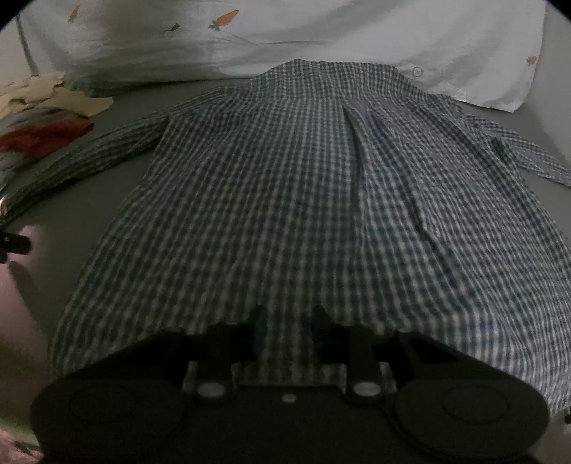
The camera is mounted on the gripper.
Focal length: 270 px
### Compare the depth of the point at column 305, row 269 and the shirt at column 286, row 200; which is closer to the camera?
The point at column 305, row 269

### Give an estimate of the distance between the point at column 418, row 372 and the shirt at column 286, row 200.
187 mm

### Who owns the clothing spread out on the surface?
I can't tell from the photo.

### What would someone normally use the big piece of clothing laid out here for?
Wearing on the upper body.

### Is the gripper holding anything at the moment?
No, the dark gripper at the bottom of the view doesn't appear to be holding anything.

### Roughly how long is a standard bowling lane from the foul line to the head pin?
A standard bowling lane is about 18 metres, or 60 feet, from the foul line to the head pin.

